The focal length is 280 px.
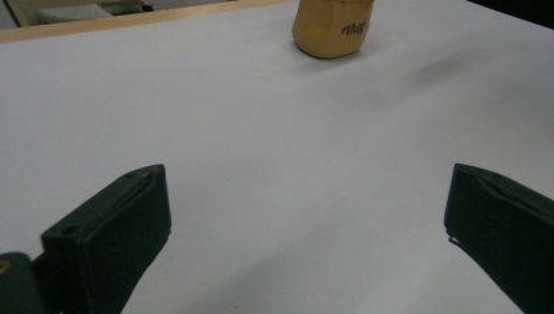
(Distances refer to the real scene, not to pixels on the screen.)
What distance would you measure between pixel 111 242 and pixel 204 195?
4.23 inches

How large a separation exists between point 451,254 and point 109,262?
0.167 metres

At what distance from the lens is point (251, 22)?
1.218 feet

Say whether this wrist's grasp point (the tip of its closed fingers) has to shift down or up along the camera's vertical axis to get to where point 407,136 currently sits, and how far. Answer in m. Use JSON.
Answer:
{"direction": "up", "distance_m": 0.022}

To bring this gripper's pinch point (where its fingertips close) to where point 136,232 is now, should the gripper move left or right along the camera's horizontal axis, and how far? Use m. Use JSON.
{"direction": "left", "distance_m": 0.046}

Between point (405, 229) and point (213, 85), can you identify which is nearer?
point (405, 229)

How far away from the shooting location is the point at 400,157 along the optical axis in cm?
21.0

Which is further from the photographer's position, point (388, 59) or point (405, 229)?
point (388, 59)

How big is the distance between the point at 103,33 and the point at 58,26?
0.326 feet

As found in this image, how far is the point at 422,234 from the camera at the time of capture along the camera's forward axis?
0.537ft

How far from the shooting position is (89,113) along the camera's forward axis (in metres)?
0.215

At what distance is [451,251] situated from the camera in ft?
0.516

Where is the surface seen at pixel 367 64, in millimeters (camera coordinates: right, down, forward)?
(102, -101, 312)

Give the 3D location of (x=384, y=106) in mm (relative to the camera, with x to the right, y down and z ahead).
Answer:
(99, -45, 256)

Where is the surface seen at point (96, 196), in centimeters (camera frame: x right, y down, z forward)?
(-4.5, 1.0, 7.0)

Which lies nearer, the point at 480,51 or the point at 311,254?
the point at 311,254

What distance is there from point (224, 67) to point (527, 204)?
26.3 cm

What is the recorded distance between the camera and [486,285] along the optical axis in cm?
14.5

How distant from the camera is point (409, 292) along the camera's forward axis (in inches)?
5.49

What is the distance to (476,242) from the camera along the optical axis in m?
0.078

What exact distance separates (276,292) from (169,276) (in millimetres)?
52

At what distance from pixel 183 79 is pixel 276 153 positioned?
124mm

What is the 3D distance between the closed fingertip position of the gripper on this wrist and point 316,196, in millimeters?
69

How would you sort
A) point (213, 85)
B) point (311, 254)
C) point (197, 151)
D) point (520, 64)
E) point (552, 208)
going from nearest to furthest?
point (552, 208), point (311, 254), point (197, 151), point (213, 85), point (520, 64)

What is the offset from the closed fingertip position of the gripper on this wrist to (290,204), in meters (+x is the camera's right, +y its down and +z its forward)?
(-0.002, 0.023, 0.059)

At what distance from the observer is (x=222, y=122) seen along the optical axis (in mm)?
221

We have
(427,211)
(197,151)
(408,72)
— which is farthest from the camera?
(408,72)
